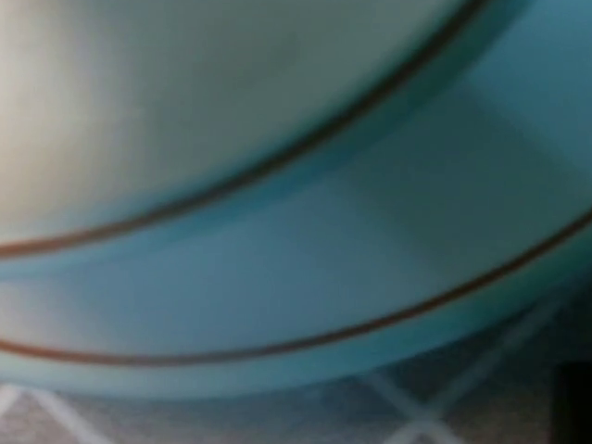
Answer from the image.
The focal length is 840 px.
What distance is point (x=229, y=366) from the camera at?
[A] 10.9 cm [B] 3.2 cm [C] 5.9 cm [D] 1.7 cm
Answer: [A]
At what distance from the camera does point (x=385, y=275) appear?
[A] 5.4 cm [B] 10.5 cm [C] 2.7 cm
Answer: [B]
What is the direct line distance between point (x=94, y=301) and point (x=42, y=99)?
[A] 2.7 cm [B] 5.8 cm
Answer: [A]
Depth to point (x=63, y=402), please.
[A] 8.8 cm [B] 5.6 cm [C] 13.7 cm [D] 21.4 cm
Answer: [C]
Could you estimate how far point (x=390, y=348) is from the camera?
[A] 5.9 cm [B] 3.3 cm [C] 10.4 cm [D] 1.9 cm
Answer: [C]
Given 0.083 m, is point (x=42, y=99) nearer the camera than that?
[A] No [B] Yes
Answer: [A]
